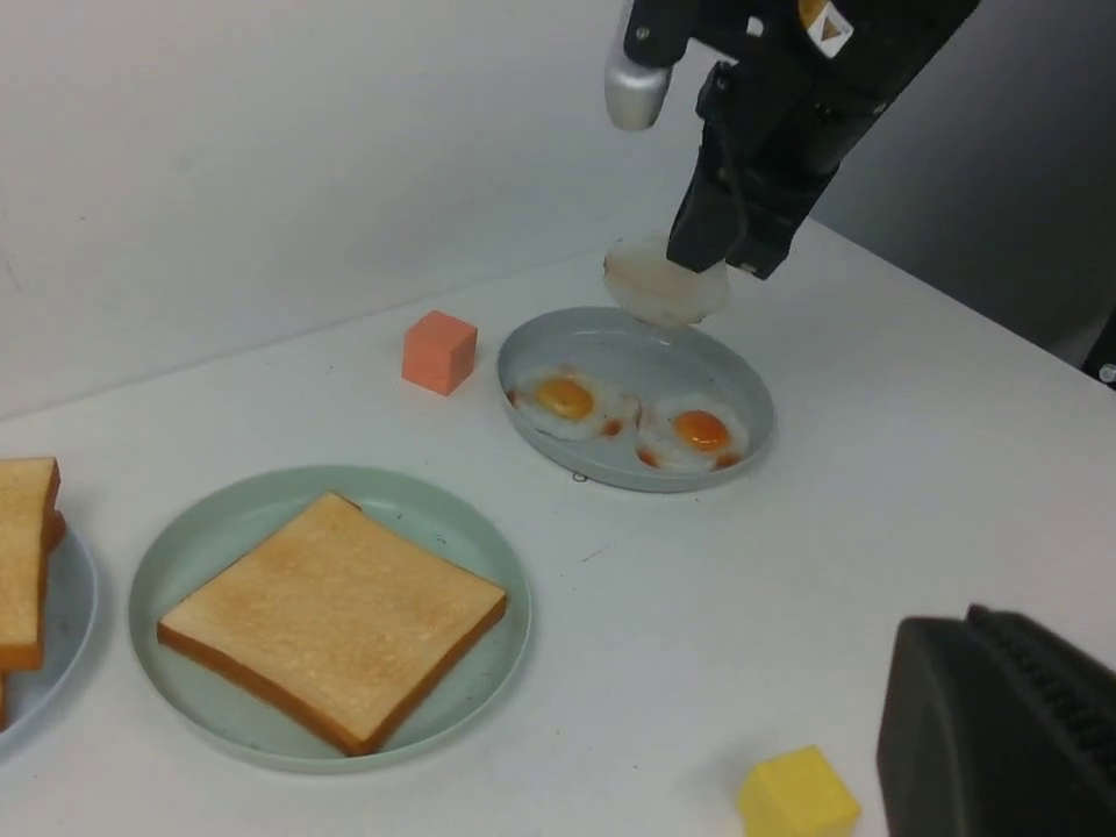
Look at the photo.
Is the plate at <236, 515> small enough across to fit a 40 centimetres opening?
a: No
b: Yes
b

